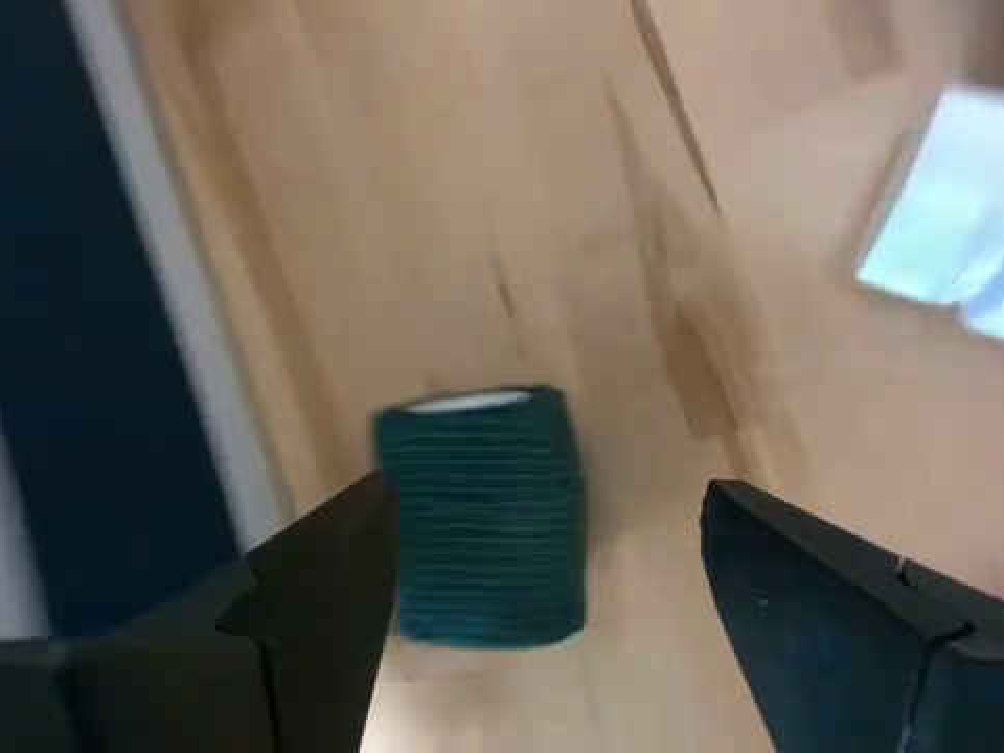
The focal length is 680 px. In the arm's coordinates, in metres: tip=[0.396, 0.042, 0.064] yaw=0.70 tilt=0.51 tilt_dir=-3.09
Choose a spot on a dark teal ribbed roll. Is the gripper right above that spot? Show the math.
Dark teal ribbed roll: at (484, 513)
Going straight down, the gripper lands at: (642, 444)
Error right in the picture ≈ -0.027 m
Error up in the picture ≈ -0.012 m
Picture right, in the arm's axes = (cos(yaw), sin(yaw)) = (cos(0.70), sin(0.70)) = (0.765, 0.644)
Picture up, in the arm's axes = (-sin(yaw), cos(yaw)) = (-0.644, 0.765)
Move = error right × picture right + error up × picture up = -0.027 × (0.765, 0.644) + (-0.012) × (-0.644, 0.765) = (-0.013, -0.027) m
Goal = tip + move = (0.396, 0.042) + (-0.013, -0.027) = (0.383, 0.015) m
Length of the move = √((-0.013)² + (-0.027)²) = 0.030 m
Lined up (within 0.02 m)? 0.030 ≥ 0.02, so no
